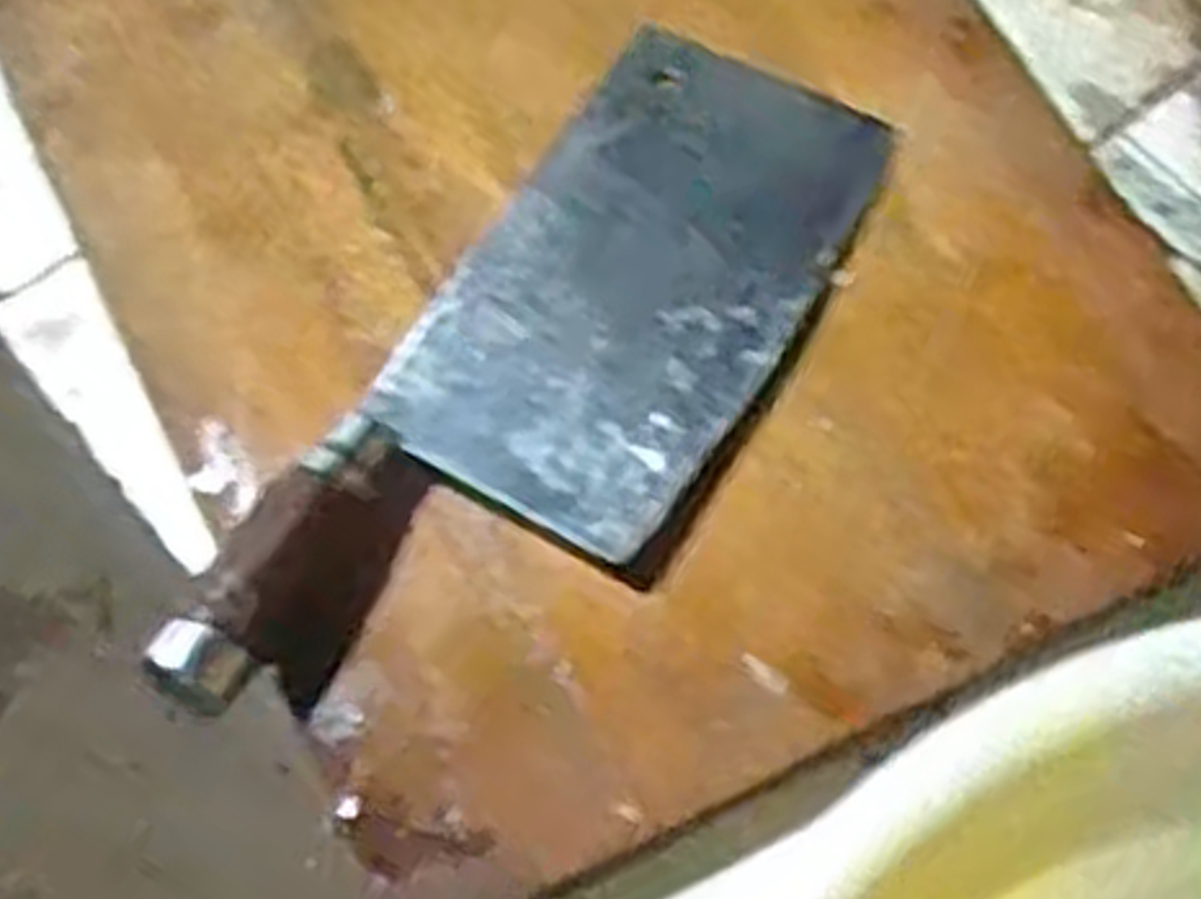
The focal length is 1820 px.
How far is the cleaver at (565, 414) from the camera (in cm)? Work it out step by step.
Opposite edges: (745, 60), (207, 716)
True size: about 27.2 cm
Size in the image = sqrt((745 - 207)^2 + (716 - 60)^2) = 848 px
Distance from the camera = focal length * true size / size in the image = 1820 * 27.2 / 848 = 58.4 cm
